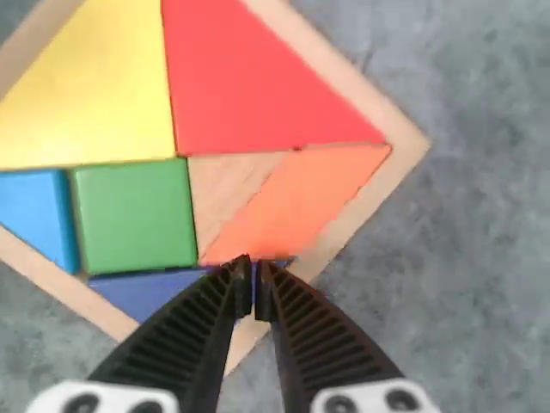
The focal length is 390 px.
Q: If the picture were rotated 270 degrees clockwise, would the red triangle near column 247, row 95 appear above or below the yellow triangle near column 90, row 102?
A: above
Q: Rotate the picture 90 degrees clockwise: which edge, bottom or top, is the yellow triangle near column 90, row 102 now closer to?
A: top
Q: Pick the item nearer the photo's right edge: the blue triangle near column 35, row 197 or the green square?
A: the green square
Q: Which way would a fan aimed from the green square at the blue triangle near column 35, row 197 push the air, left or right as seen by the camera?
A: left
